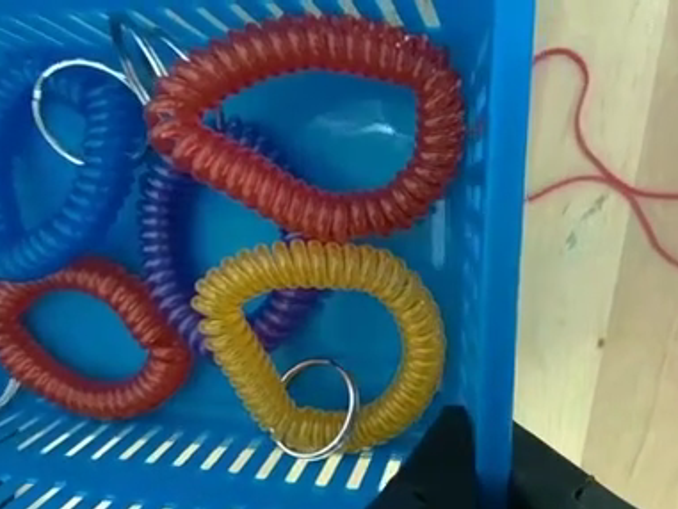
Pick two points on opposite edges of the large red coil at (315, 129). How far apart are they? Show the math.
Actual span ~ 8.4 cm
Endpoints: (150, 129), (463, 129)
Span in pixels = 463 - 150 = 313 px
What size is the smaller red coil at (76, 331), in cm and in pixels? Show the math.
Actual span ~ 5.9 cm
Endpoints: (40, 279), (135, 415)
Span in pixels = sqrt((135 - 40)**2 + (415 - 279)**2) = 166 px
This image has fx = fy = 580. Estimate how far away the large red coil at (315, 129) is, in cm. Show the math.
Depth = focal length * actual span / span in pixels = 580 * 8.4 / 313 = 15.6 cm
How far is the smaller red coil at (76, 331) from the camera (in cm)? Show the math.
Depth = focal length * actual span / span in pixels = 580 * 5.9 / 166 = 20.6 cm
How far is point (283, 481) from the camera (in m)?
0.185
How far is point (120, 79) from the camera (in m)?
0.186
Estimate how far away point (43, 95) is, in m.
0.199
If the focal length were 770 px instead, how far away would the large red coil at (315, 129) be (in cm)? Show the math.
Depth = focal length * actual span / span in pixels = 770 * 8.4 / 313 = 20.7 cm
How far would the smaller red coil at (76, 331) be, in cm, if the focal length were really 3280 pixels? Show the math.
Depth = focal length * actual span / span in pixels = 3280 * 5.9 / 166 = 116.6 cm
